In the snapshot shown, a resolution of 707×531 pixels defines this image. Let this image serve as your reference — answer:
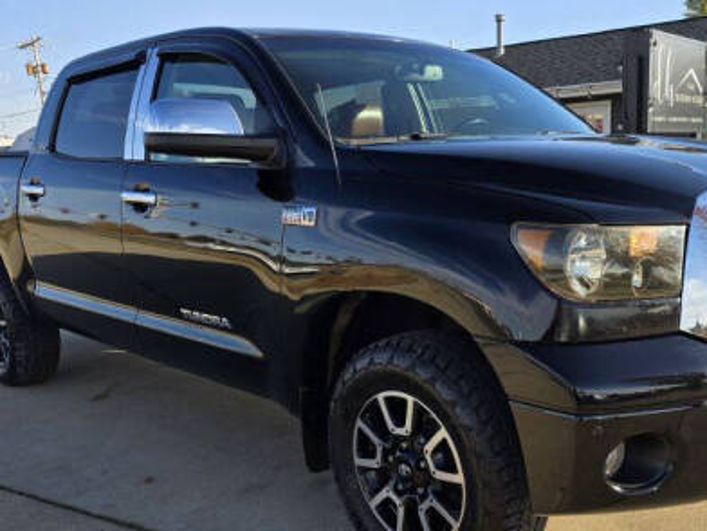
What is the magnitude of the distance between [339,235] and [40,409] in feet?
9.22

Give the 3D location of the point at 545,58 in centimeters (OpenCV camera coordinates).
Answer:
(436, -467, 1755)

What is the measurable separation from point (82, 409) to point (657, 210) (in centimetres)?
352

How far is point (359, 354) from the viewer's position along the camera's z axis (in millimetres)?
2515

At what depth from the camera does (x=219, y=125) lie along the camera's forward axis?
9.46 feet

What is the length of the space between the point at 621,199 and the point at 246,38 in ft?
5.64

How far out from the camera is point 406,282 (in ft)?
7.55

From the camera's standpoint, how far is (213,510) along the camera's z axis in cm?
310

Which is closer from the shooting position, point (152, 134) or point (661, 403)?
point (661, 403)

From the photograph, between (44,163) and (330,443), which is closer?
(330,443)

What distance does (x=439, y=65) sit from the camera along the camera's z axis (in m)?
3.54

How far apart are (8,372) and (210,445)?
1.77 m

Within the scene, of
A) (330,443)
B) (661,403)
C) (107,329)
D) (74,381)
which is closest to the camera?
(661,403)

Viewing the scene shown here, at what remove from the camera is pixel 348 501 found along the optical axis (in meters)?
2.63

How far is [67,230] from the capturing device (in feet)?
13.2

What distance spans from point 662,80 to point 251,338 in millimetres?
7470

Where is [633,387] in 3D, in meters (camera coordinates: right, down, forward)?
(0.72, 0.31, 1.92)

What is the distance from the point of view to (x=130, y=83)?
151 inches

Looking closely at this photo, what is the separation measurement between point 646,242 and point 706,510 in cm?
135

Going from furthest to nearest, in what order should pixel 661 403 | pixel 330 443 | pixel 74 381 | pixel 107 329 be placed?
pixel 74 381
pixel 107 329
pixel 330 443
pixel 661 403

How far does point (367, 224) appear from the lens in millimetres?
2437

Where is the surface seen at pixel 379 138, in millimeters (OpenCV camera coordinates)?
(98, -455, 2830)

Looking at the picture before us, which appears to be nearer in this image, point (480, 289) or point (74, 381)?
point (480, 289)
